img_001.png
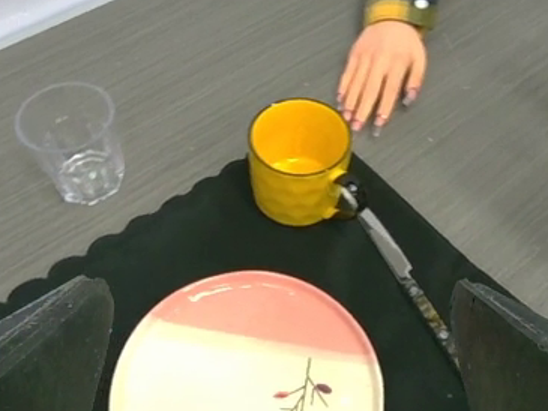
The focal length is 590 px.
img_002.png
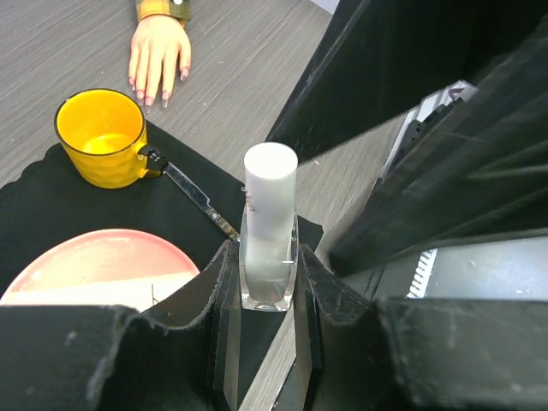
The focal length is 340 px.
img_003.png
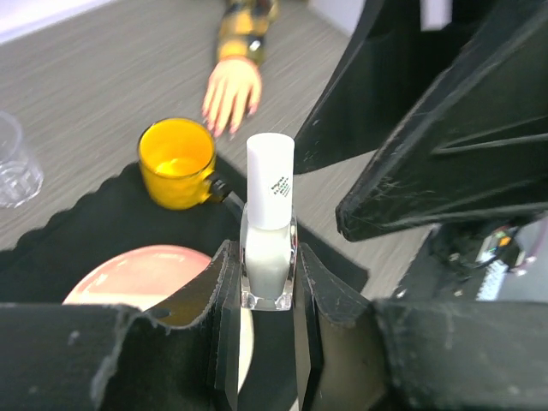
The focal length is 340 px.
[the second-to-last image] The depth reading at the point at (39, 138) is 41.8 centimeters.
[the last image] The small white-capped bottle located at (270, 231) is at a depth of 11.9 centimeters.
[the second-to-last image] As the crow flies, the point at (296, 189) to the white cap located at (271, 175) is 39.4 centimeters.
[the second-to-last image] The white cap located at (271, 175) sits 9.3 centimeters from the camera.
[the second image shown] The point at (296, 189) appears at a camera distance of 48.6 centimeters.
